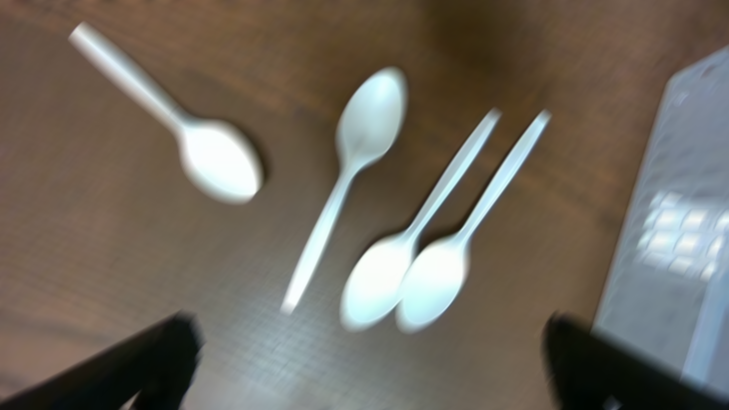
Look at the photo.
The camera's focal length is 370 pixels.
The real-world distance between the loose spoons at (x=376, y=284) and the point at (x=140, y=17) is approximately 23.8 cm.
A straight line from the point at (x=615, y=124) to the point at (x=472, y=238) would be 12.7 cm long.
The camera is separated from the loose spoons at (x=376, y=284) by 23.7 cm.
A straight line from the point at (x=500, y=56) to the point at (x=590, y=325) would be 19.4 cm long.
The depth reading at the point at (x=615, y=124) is 25.3 cm.
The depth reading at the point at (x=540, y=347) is 25.1 cm.
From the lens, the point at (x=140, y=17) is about 24.7 cm away.
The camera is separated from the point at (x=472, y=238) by 25.0 cm.
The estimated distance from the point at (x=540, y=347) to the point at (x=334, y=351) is 14.0 cm.
